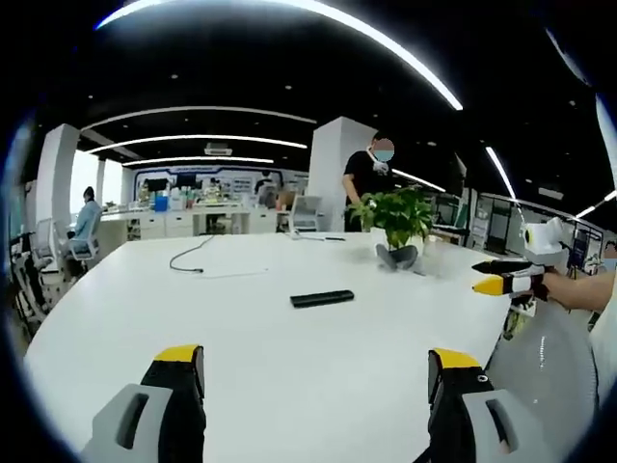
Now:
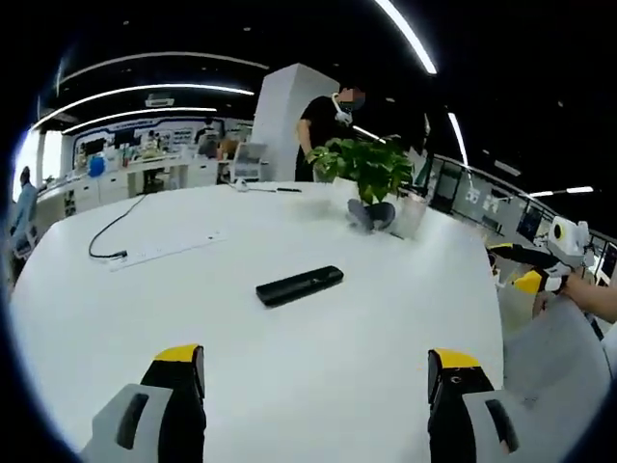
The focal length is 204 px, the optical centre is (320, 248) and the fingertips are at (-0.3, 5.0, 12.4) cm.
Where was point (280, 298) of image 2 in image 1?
[306, 303]
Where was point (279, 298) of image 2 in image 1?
[305, 303]
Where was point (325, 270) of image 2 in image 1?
[343, 292]
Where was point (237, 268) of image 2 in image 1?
[281, 289]
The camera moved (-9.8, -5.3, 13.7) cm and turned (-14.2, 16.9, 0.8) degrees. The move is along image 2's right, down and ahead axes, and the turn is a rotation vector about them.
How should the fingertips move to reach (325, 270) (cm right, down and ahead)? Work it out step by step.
Match in image 1: (343, 292)
Lens distortion: small
Corrected for the turn = (343, 292) rotated by (14.2, -16.9, -0.8) degrees = (282, 241)
Disparity in x = 282 - 325 = -43 px
Pixels from centre = 282 - 320 = -38 px
Depth = (focal length * move right - pixels from centre * move ahead) / disparity = (204 * (-9.8) - (-38) * 13.7) / (-43) = (-1999.2 - (-520.6)) / (-43) = -1478.6 / (-43) = 34.4 cm
Right of the camera = (x - centre x) * depth / focal length = (325 - 320) * 34.4 / 204 = 0.8 cm
Down from the camera = (y - centre y) * depth / focal length = (270 - 248) * 34.4 / 204 = 3.7 cm
From the fingertips = (right, down, depth) - fingertips = (0.8, 3.7, 34.4) - (-0.3, 5.0, 12.4) = (1.1, -1.3, 22.0) cm
Is that point where the fingertips would close? no
